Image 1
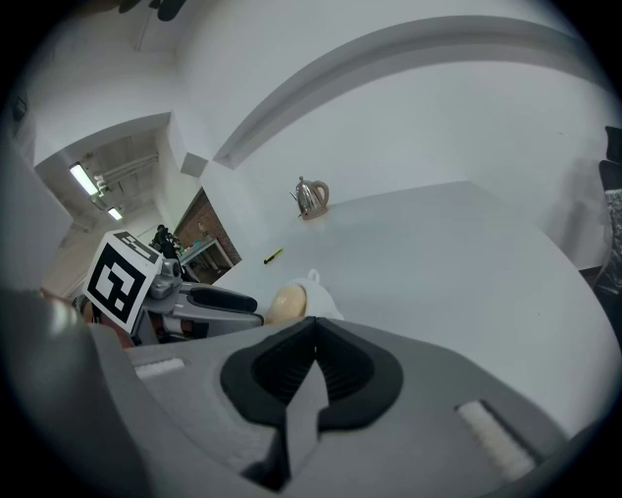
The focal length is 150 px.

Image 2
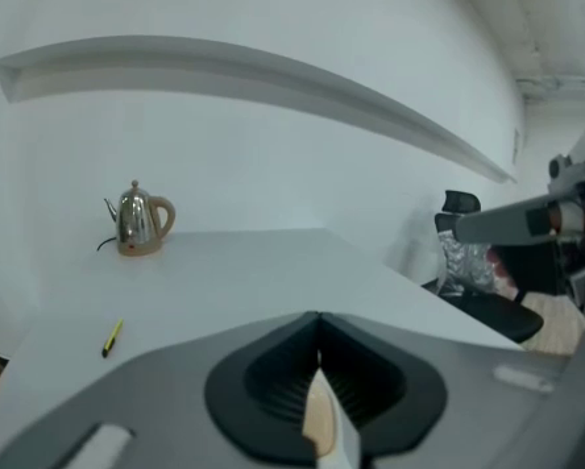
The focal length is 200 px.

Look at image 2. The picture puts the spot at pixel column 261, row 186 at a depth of eighty-five centimetres.
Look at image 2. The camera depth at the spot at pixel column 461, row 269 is ninety-six centimetres.
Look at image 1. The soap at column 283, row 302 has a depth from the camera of eighteen centimetres.
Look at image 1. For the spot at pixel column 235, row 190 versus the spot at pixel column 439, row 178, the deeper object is the spot at pixel column 235, row 190.
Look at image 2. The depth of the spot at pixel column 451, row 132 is ninety-nine centimetres.
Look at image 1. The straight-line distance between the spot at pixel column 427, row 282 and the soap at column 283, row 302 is twenty-two centimetres.
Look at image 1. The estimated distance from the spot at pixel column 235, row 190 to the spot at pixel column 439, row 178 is one hundred forty-six centimetres.
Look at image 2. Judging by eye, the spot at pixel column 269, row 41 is fifty-one centimetres from the camera.
